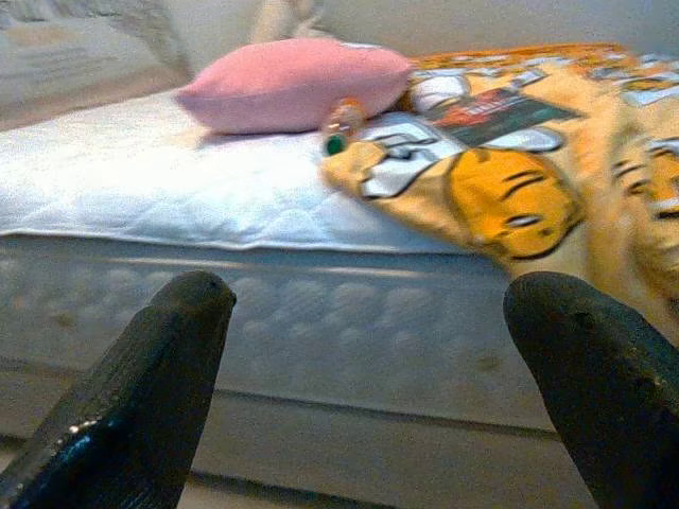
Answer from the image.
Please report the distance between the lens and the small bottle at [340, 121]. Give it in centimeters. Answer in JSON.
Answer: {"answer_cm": 61.1}
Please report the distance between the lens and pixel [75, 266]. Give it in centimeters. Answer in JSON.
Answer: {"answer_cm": 59.0}
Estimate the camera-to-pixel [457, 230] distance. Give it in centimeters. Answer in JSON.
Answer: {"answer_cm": 42.4}
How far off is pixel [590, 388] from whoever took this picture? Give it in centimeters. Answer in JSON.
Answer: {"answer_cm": 7.3}
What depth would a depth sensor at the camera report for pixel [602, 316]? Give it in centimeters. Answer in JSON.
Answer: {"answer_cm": 7.3}
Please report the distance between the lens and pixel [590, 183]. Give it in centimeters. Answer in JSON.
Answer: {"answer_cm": 38.5}
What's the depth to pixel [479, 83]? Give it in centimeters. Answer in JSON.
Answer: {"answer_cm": 72.7}
